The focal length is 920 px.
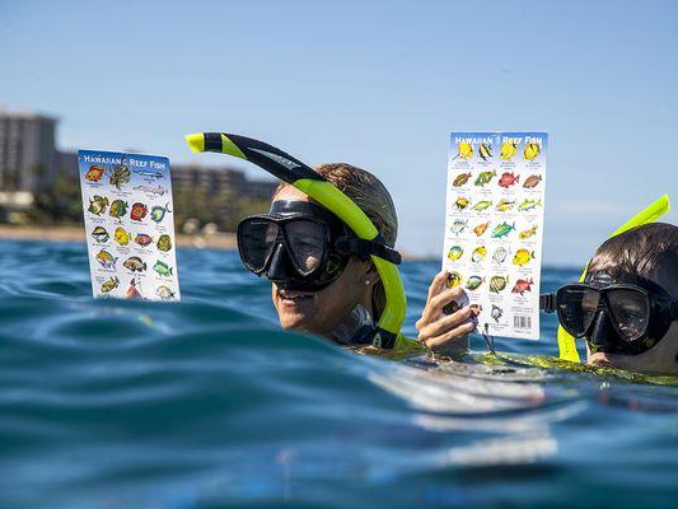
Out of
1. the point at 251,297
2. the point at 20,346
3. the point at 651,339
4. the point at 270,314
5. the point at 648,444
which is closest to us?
the point at 648,444

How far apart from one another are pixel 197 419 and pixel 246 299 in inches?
247

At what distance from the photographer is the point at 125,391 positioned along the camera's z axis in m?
2.67

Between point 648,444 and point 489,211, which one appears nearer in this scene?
point 648,444

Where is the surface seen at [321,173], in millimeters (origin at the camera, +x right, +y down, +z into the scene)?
(-86, -389, 4411)

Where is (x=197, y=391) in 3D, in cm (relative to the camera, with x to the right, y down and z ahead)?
(-41, 40, 269)

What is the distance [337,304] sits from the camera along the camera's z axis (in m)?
4.20

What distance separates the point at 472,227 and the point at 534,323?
51 cm

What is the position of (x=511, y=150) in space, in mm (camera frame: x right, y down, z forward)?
(747, -448, 3949)

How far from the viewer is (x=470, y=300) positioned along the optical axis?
156 inches

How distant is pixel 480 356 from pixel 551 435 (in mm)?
1489

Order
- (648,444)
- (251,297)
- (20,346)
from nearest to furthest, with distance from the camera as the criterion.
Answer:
(648,444), (20,346), (251,297)

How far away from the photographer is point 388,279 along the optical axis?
426 centimetres

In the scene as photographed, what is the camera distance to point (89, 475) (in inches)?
83.6

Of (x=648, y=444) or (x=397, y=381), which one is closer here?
(x=648, y=444)

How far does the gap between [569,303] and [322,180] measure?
1.23m

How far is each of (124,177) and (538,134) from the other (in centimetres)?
191

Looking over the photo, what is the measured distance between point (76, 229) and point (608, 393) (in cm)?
7335

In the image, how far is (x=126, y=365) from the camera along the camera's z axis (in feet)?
9.56

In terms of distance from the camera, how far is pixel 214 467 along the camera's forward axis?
2.20m

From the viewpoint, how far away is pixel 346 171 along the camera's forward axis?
444cm

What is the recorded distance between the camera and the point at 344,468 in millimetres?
2211
